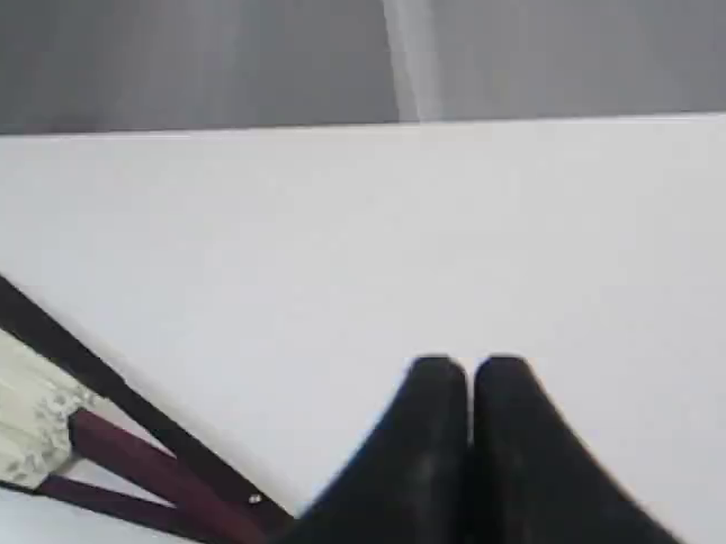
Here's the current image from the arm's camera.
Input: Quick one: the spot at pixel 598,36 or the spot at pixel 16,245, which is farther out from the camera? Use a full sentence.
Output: Seen from the camera, of the spot at pixel 16,245 and the spot at pixel 598,36 the further one is the spot at pixel 598,36.
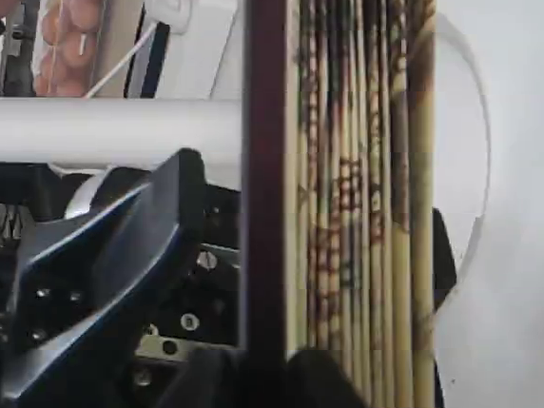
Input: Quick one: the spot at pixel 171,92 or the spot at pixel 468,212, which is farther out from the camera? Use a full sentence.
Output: Seen from the camera, of the spot at pixel 468,212 and the spot at pixel 171,92 the further one is the spot at pixel 171,92.
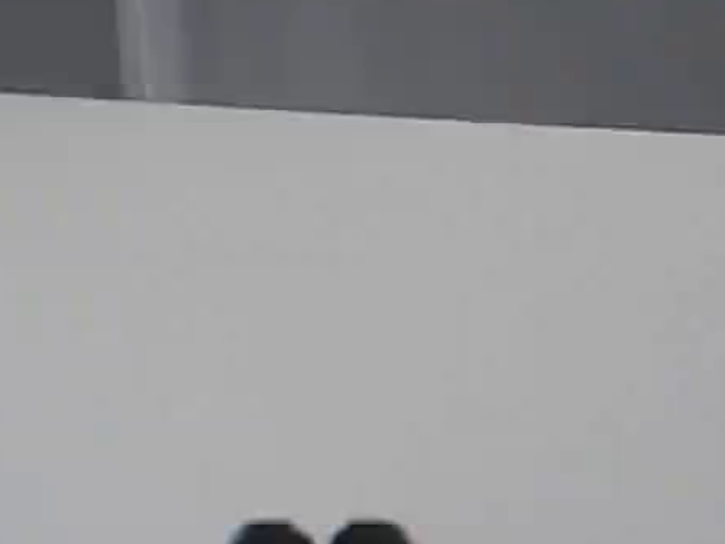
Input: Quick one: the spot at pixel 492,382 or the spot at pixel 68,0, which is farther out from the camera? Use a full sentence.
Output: Seen from the camera, of the spot at pixel 68,0 and the spot at pixel 492,382 the further one is the spot at pixel 68,0.
